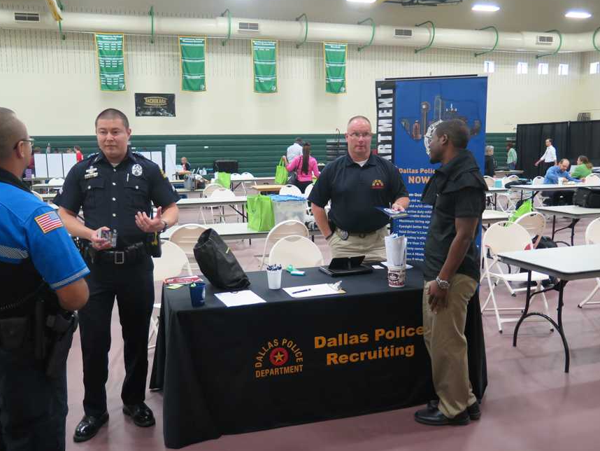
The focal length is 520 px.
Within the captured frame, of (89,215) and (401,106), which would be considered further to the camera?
(401,106)

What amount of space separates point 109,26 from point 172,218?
12079 millimetres

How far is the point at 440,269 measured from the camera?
8.64 feet

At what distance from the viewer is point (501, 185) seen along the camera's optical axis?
31.3ft

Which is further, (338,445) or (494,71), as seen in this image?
(494,71)

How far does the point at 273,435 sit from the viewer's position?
2.76 metres

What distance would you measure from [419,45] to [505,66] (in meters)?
3.96

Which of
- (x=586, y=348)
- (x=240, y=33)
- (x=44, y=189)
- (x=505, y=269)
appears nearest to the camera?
(x=586, y=348)

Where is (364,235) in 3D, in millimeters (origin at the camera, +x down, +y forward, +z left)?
(69, 3540, -441)

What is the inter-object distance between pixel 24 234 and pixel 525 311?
11.1ft

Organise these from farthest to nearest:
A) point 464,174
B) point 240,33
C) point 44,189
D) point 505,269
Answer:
point 240,33 > point 44,189 > point 505,269 > point 464,174

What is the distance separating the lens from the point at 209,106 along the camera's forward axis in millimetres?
14915

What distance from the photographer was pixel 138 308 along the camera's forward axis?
9.13 ft

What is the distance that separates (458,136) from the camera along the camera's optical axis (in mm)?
2615

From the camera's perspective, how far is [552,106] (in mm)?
18461

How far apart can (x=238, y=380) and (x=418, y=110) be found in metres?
2.67

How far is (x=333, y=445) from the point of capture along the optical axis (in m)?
2.67

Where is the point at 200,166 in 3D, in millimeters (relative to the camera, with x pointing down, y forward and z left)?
(-1694, 14970, 2859)

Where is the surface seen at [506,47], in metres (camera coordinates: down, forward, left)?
(-5.48, 16.05, -6.37)

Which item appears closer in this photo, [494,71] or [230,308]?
[230,308]

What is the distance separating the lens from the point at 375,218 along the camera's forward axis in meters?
3.49

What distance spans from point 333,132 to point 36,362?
14.8m

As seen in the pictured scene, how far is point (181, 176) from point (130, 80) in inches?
132
